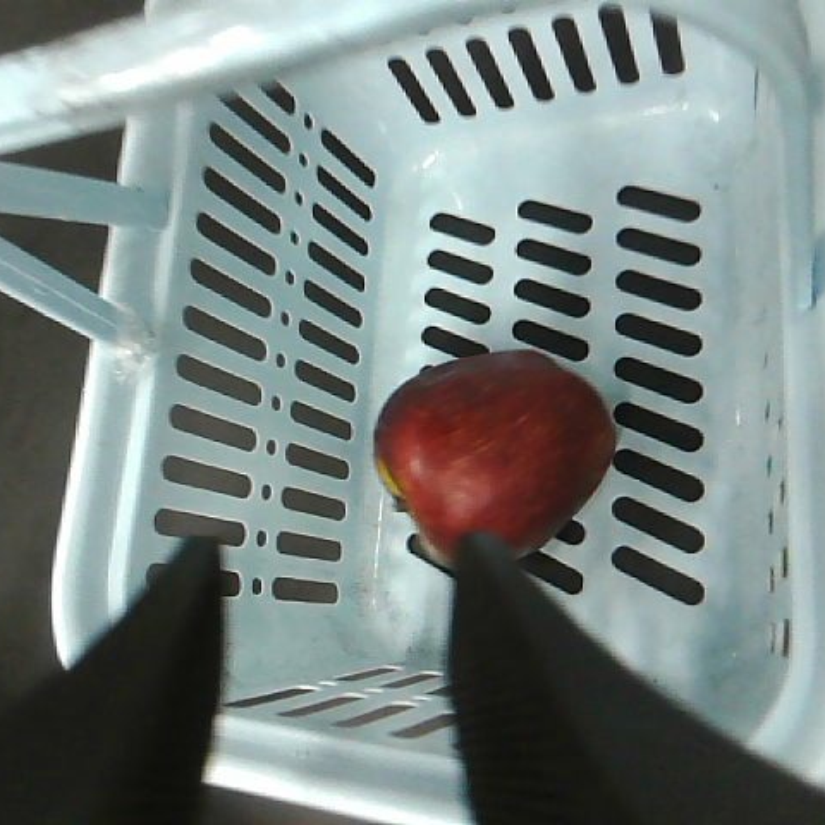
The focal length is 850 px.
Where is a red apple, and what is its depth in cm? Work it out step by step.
Location: (495, 442)
Endpoints: (405, 506), (593, 389)
Apparent size = sqrt((593 - 405)^2 + (506 - 389)^2) = 221 px
Real size ≈ 7.7 cm
Depth = focal length * real size / apparent size = 850 * 7.7 / 221 = 29.6 cm
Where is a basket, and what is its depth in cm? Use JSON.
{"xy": [365, 193], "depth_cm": 36.2}
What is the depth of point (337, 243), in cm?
34.7
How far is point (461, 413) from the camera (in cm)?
28.2
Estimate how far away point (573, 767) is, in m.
0.068
